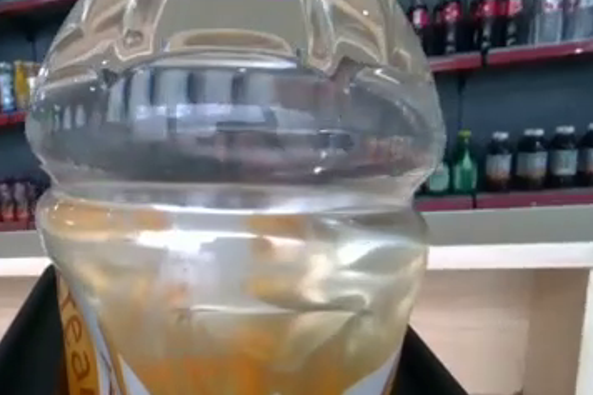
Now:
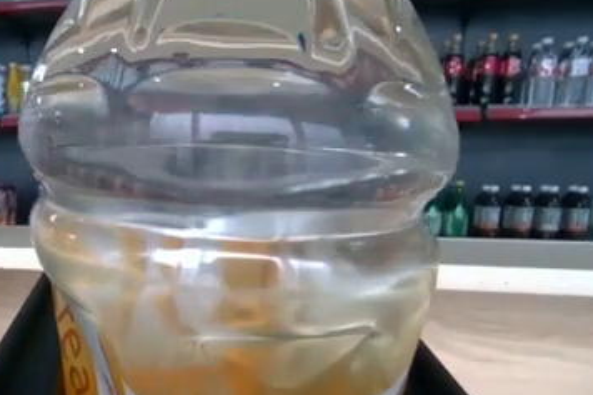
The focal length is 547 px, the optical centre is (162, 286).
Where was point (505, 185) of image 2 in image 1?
[516, 131]
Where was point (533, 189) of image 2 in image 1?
[547, 131]
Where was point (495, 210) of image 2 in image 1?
[505, 158]
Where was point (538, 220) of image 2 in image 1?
[554, 165]
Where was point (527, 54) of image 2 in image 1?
out of view
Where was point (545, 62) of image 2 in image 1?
out of view
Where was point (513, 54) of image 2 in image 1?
out of view
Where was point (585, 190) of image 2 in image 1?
out of view
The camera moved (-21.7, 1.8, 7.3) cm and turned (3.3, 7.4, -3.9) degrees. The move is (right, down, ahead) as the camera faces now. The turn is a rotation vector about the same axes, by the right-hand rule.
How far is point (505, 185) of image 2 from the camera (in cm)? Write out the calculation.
Match in image 1: (516, 131)
Lens distortion: small
Without the rotation = (516, 131) rotated by (-3.3, -7.4, 3.9) degrees = (427, 194)
Shift in x = 427 - 505 = -78 px
Pixels from centre = 427 - 162 = 265 px
Depth = (focal length × move right - pixels from centre × move ahead) / shift = (547 × (-21.7) - 265 × 7.3) / (-78) = (-11869.9 - 1934.5) / (-78) = -13804.4 / (-78) = 177.0 cm
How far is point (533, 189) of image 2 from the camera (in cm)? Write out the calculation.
Match in image 1: (547, 131)
Lens distortion: small
Without the rotation = (547, 131) rotated by (-3.3, -7.4, 3.9) degrees = (453, 197)
Shift in x = 453 - 533 = -80 px
Pixels from centre = 453 - 162 = 291 px
Depth = (focal length × move right - pixels from centre × move ahead) / shift = (547 × (-21.7) - 291 × 7.3) / (-80) = (-11869.9 - 2124.3) / (-80) = -13994.2 / (-80) = 174.9 cm
